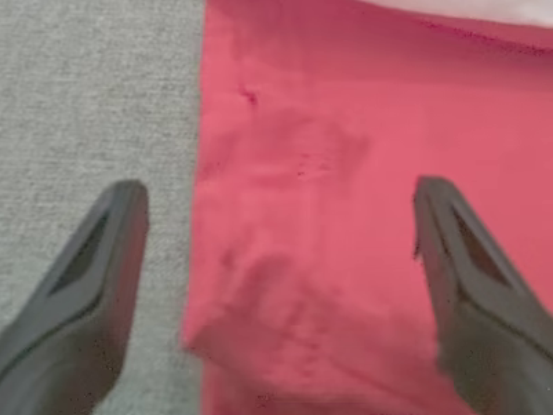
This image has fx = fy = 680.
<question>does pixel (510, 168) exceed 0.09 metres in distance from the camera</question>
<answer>Yep</answer>
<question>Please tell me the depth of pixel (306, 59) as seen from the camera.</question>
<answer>16.5 centimetres</answer>
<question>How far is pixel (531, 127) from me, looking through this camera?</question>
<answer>15.4 centimetres</answer>
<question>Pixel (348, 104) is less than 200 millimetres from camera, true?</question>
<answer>Yep</answer>
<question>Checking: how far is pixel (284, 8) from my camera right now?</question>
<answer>17.0 centimetres</answer>
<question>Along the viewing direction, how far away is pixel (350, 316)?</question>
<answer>11.6 centimetres</answer>
